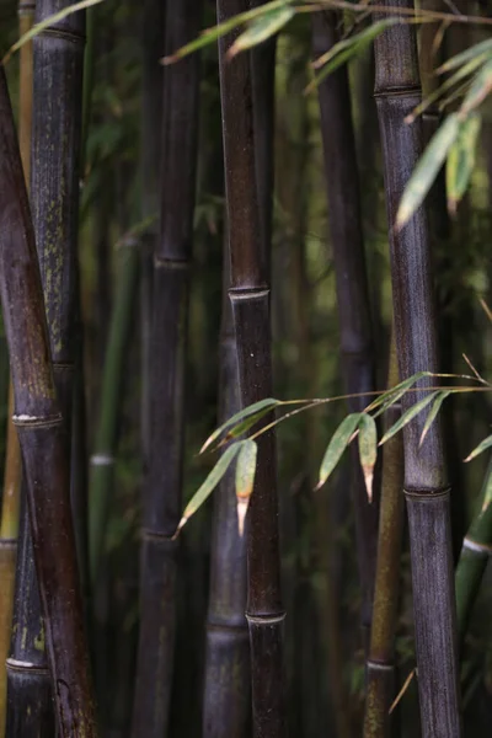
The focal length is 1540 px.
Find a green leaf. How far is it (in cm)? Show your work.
Pixel: (427, 169)
Edge pixels: (397, 228), (456, 115)
Apparent size = sqrt((456 - 397)^2 + (228 - 115)^2) = 127 px
Actual size: about 8.0 cm
Depth = focal length * actual size / apparent size = 1540 * 8.0 / 127 = 97.0 cm
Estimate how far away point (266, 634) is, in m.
1.445
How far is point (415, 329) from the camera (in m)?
1.348
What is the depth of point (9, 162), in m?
1.325
